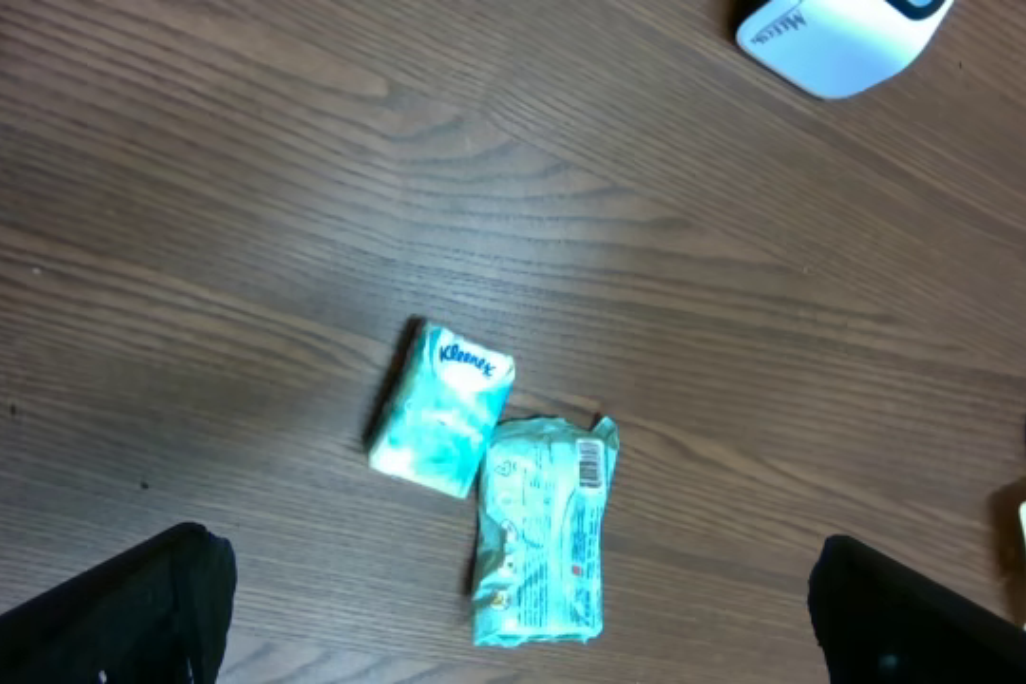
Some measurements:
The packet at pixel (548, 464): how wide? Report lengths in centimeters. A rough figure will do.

Somewhere near 6 centimeters.

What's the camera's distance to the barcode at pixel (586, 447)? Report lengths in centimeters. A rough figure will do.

I'd estimate 33 centimeters.

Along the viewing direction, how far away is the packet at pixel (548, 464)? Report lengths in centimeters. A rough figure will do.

Estimated at 32 centimeters.

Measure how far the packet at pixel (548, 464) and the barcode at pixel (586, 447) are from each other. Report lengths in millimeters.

That's roughly 24 millimeters.

